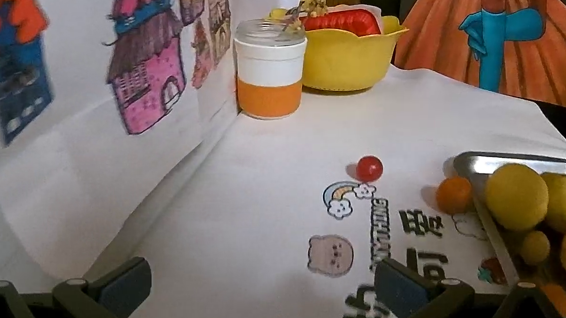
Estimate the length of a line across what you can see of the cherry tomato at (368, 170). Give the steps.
Physical size ≈ 2.5 cm
Edge pixels: (364, 183), (374, 156)
Size in the image = √((374 − 364)² + (183 − 156)²) = 29 px
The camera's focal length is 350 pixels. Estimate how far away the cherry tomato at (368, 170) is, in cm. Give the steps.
Distance from the camera = focal length × physical size ÷ size in the image = 350 × 2.5 ÷ 29 = 30.2 cm
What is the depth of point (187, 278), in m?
0.215
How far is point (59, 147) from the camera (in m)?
0.155
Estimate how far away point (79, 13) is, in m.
0.146
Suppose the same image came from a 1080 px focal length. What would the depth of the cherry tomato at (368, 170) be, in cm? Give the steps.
Distance from the camera = focal length × physical size ÷ size in the image = 1080 × 2.5 ÷ 29 = 93.1 cm
